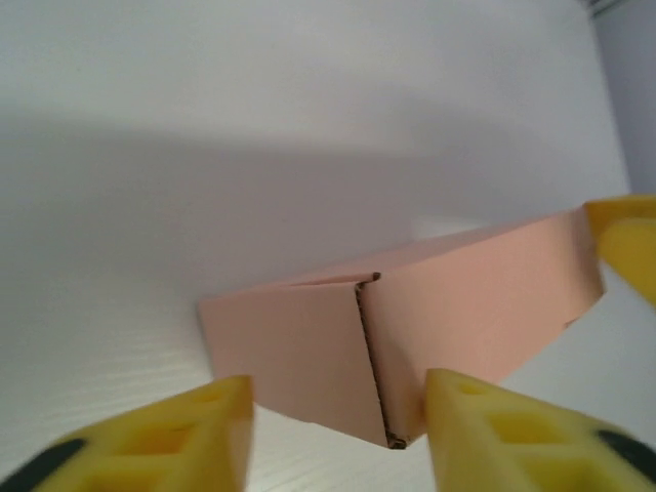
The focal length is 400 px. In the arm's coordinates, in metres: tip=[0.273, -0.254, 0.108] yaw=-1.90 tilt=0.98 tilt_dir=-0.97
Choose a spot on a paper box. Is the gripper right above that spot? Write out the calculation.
Paper box: at (338, 343)
Where the gripper would land: (180, 377)
Gap right in the picture: about 0.003 m
Gap up in the picture: about 0.012 m
Picture right, in the arm's axes = (cos(yaw), sin(yaw)) = (cos(-1.90), sin(-1.90)) = (-0.323, -0.946)
Picture up, in the arm's axes = (-sin(yaw), cos(yaw)) = (0.946, -0.323)
Move = gap right * picture right + gap up * picture up = 0.003 * (-0.323, -0.946) + 0.012 * (0.946, -0.323) = (0.010, -0.007) m
New position = tip + move = (0.273, -0.254) + (0.010, -0.007) = (0.283, -0.261) m
Distance to move = sqrt(0.010^2 + (-0.007)^2) = 0.012 m
Lined up (within 0.02 m)? 0.012 < 0.02, so yes
